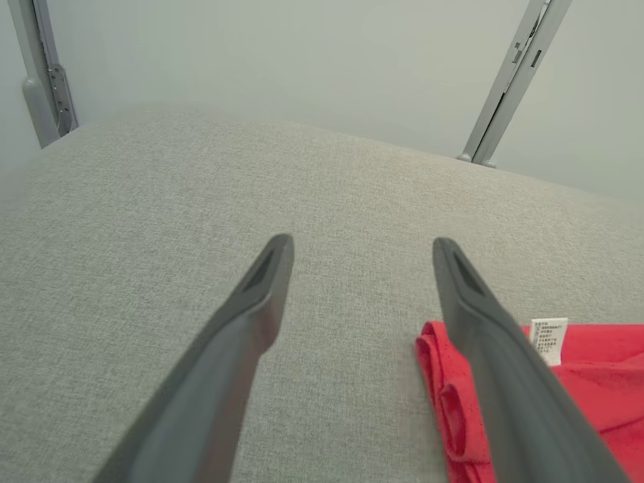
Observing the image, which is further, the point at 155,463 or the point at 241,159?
the point at 241,159

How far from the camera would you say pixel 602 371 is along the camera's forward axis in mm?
228

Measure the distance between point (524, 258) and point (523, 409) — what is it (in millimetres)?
302

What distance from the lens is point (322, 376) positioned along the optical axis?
21.3cm

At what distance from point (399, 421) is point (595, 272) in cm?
26.1

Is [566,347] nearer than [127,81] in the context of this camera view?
Yes

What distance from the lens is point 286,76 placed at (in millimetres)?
763

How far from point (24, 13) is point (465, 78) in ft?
3.03

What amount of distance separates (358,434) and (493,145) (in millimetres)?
798

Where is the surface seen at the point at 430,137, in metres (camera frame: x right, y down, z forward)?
(0.261, -0.250, 0.805)

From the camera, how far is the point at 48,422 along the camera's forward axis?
0.596 feet

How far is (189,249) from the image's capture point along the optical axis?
0.27 m

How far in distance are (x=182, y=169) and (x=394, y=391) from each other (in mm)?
274

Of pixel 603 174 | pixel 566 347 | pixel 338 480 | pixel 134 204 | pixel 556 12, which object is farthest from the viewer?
pixel 603 174

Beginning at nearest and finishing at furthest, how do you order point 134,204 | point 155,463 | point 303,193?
point 155,463, point 134,204, point 303,193

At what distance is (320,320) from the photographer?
0.779 feet

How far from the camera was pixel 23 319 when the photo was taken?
0.705ft

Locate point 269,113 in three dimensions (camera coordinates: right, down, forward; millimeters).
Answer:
(-122, -302, 821)

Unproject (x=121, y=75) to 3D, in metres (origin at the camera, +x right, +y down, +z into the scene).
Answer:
(-0.463, -0.385, 0.814)

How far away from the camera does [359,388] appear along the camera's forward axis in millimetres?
211

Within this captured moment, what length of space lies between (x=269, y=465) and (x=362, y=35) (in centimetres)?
74.5

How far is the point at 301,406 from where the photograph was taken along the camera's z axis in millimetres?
200

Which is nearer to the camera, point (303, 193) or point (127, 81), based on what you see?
point (303, 193)
